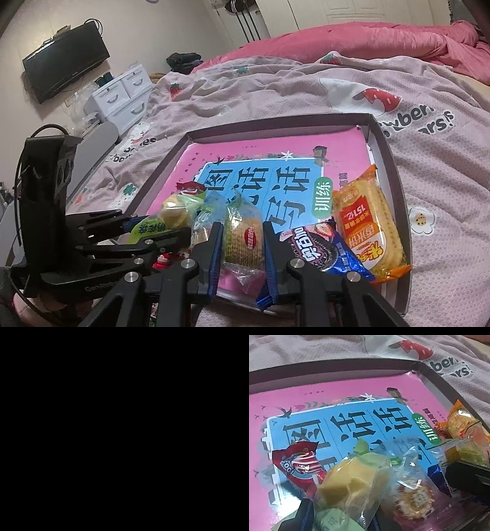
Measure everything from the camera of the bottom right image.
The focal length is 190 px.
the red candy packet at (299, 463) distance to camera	12.4 cm
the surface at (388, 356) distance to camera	33.1 cm
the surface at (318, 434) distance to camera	17.6 cm
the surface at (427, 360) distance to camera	33.5 cm
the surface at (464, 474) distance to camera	11.0 cm
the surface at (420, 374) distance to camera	29.1 cm
